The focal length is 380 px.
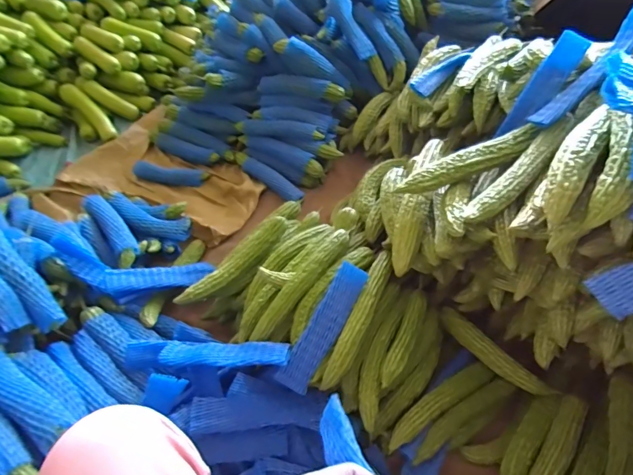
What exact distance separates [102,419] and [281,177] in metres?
0.850

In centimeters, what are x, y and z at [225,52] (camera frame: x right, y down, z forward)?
(-30.1, -60.8, 125.9)

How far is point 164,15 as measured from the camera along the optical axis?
143.0cm

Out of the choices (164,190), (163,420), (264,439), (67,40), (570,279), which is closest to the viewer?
(163,420)

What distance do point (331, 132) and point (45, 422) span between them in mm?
969

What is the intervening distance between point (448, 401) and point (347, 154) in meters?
0.767

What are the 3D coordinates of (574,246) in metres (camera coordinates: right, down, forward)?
(0.349, 0.012, 0.527)

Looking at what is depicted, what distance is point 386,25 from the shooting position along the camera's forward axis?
1196 mm

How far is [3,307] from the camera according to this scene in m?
0.656

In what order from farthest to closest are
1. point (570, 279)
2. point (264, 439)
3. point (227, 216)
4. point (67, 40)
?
point (67, 40)
point (227, 216)
point (264, 439)
point (570, 279)

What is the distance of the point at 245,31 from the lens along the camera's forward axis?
3.933 feet

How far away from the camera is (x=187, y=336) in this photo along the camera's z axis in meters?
0.765

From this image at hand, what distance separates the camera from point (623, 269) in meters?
0.454

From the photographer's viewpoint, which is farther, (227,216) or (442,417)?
(227,216)

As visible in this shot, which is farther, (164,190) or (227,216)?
(164,190)

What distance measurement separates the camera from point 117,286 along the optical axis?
0.797 meters

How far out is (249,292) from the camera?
2.592 ft

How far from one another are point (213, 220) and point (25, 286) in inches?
18.73

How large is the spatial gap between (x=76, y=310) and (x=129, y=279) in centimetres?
12.8

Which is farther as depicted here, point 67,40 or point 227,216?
point 67,40

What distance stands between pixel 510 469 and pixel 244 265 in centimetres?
60.0

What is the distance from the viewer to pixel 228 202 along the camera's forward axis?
112.7cm

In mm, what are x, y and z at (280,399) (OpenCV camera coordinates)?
(-65, 284, 673)
